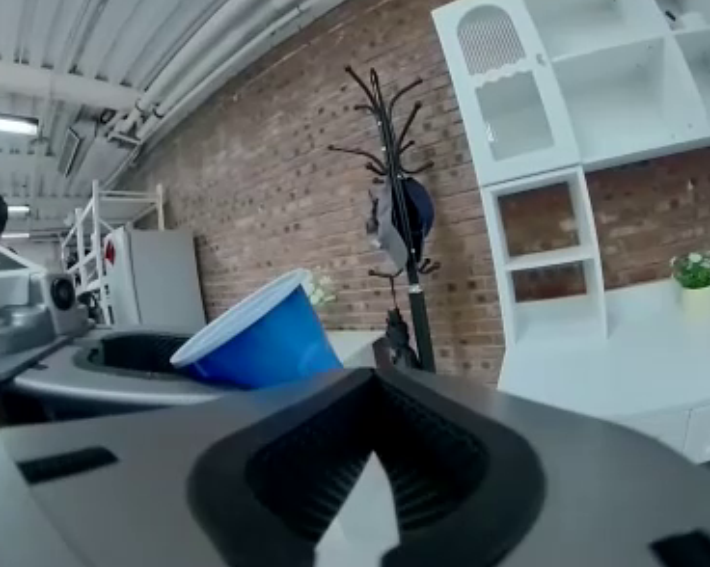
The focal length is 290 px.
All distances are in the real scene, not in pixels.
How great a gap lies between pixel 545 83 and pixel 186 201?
258.0 centimetres

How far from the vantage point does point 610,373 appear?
54.1cm

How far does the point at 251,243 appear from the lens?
182.0 centimetres

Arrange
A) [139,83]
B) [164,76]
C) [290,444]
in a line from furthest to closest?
1. [139,83]
2. [164,76]
3. [290,444]

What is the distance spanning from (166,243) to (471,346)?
2.088 m

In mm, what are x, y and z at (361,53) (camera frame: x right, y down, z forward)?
(17, -1158, 1179)

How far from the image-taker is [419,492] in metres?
0.090

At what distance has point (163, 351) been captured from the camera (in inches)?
6.38

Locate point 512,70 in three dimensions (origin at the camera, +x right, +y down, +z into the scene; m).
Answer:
(0.459, -0.605, 0.625)

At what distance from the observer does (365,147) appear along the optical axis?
4.194ft

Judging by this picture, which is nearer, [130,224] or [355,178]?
[355,178]

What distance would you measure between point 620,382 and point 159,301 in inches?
93.60

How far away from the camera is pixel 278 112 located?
1530mm

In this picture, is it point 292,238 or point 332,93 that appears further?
point 292,238

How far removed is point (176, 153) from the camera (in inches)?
88.77

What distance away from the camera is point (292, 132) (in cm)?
149.8

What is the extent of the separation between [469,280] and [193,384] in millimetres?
1170

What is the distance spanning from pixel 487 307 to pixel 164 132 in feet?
10.281

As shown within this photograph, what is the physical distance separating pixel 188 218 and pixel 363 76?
1852 millimetres

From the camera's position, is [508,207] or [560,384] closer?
[560,384]

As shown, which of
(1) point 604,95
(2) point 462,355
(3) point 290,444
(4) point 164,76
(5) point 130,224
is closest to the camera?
(3) point 290,444

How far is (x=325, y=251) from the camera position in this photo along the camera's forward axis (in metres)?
1.515

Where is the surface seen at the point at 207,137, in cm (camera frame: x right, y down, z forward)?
(-118.1, -108.7, 195.7)
